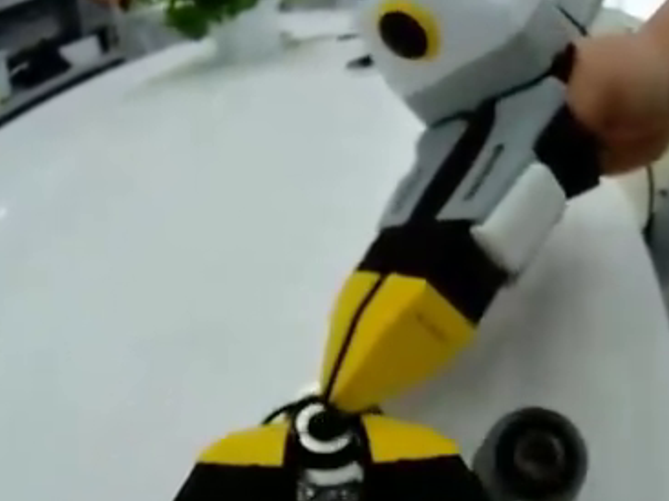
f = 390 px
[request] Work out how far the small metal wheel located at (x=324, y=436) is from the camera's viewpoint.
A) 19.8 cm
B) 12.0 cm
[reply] B)
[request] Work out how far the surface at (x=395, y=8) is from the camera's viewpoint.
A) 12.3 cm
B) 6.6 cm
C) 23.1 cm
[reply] A)
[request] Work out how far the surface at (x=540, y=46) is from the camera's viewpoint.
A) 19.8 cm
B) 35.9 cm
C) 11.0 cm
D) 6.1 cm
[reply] C)
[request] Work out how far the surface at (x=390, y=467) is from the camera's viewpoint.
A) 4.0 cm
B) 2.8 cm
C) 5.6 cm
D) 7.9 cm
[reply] D)
